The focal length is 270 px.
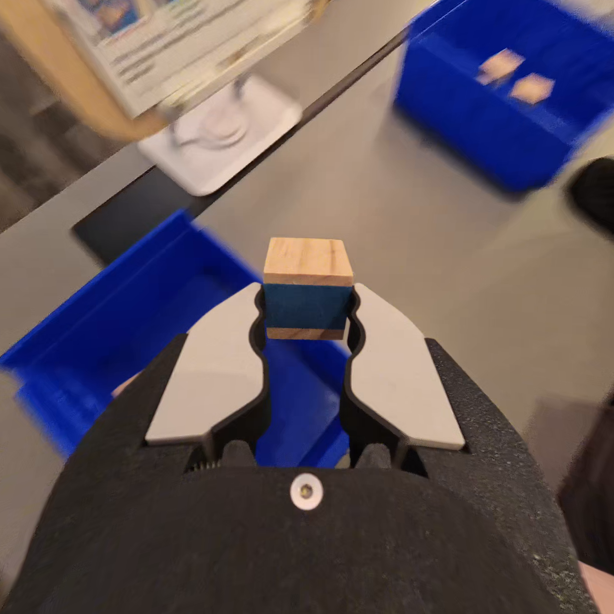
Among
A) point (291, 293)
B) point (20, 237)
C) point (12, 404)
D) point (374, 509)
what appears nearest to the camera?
point (374, 509)

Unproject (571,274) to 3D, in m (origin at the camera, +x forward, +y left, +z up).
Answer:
(0.380, -0.380, 0.046)

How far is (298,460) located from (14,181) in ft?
5.961

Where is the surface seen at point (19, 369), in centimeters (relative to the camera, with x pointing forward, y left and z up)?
(24.8, 26.0, -5.7)

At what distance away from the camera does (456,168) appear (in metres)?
0.426

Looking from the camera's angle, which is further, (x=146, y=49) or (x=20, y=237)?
(x=20, y=237)

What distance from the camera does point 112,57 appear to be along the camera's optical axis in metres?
0.232

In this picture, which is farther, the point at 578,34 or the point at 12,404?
the point at 578,34

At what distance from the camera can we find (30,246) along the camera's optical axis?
0.379 m

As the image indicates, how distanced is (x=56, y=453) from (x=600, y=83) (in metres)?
0.893

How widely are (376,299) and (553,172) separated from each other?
1.391 feet

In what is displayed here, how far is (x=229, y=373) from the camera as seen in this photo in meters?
0.078

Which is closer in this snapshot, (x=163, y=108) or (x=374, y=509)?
(x=374, y=509)

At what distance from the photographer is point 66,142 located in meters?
1.321

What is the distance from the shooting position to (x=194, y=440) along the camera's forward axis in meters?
0.062

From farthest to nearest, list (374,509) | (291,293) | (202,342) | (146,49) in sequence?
(146,49) > (291,293) > (202,342) > (374,509)

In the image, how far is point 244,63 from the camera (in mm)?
286

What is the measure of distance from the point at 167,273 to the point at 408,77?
46.1 cm

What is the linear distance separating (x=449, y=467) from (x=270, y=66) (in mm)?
636

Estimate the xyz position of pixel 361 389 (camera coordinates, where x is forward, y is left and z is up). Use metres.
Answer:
(0.074, -0.015, -0.023)

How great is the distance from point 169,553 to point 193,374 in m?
0.042

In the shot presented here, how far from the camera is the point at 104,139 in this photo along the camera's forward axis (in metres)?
1.327

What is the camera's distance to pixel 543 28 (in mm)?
405
